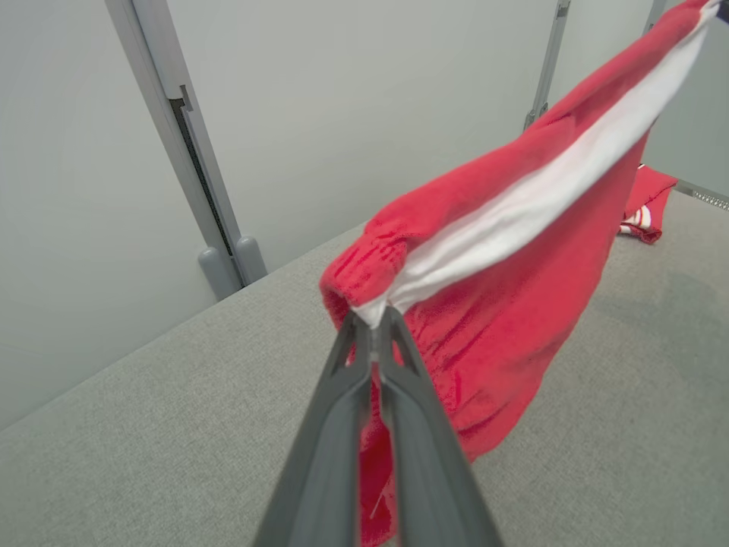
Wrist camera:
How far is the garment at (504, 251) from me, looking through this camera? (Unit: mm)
122 millimetres
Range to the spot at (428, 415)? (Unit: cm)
6.9 centimetres
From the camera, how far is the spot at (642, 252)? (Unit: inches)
16.1 inches
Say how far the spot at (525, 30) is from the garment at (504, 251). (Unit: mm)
1094 millimetres
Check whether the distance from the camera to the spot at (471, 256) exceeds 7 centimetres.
yes
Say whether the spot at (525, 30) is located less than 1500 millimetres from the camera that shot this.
yes
